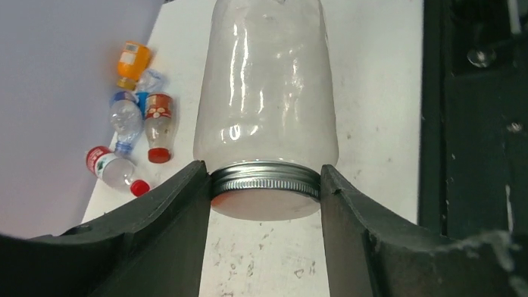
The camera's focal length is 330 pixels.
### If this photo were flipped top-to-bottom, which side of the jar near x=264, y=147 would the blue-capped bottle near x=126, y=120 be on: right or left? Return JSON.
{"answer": "left"}

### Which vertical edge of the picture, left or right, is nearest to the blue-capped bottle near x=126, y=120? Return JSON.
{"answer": "left"}

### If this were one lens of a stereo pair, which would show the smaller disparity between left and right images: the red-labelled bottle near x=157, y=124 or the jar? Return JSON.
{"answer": "the red-labelled bottle"}

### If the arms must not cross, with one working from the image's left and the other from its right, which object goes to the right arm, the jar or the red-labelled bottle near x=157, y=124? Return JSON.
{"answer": "the jar"}

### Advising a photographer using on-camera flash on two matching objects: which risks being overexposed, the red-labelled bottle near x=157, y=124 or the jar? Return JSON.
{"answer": "the jar"}

